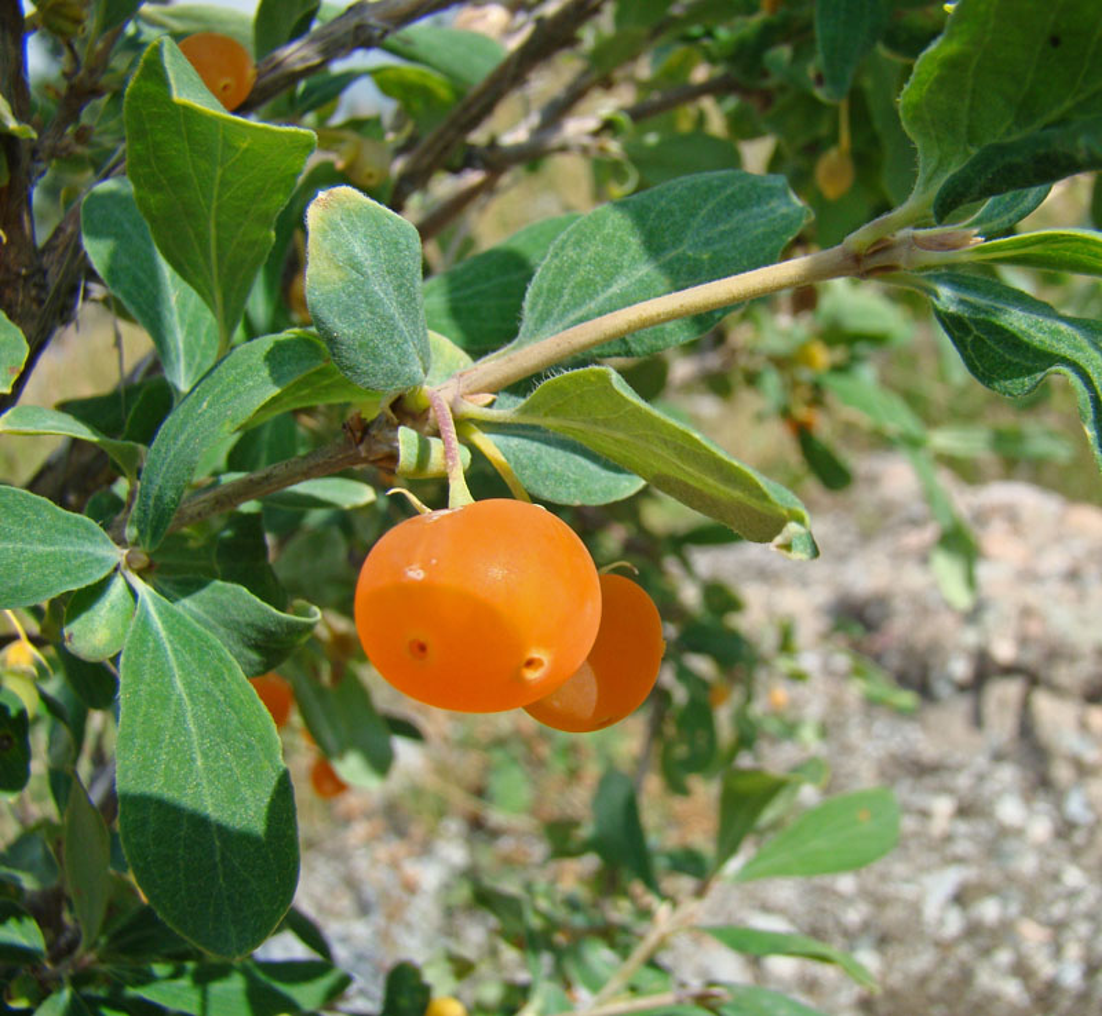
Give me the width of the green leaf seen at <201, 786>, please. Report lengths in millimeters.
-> 7 mm
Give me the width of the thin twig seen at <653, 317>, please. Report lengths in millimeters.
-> 1 mm
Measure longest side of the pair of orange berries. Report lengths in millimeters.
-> 11 mm
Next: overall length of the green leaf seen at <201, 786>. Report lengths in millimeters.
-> 16 mm
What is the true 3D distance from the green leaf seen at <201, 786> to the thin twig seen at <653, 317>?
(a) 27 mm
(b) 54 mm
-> a
